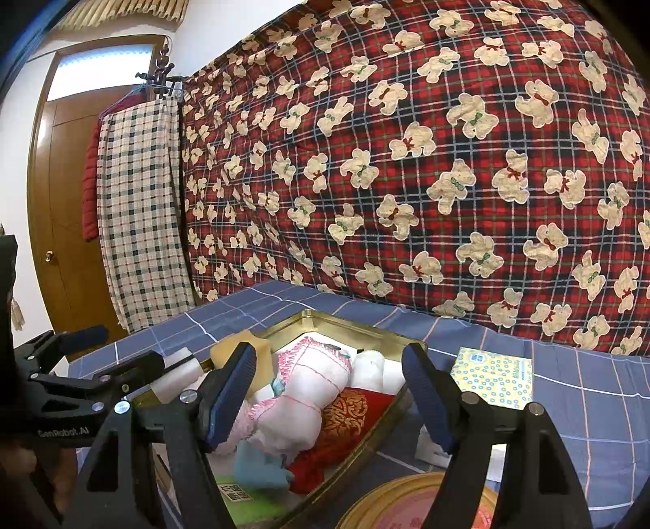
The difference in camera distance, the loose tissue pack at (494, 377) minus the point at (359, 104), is -6 inches.
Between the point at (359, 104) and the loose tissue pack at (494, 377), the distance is 17 inches.
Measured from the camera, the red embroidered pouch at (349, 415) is 7 inches away.
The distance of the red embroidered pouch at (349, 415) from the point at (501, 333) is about 13 inches.
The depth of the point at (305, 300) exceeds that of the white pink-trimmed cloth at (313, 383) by 13 inches.
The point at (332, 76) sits 14 inches from the camera.
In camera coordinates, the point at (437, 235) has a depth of 14 inches.
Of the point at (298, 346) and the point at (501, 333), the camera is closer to the point at (298, 346).
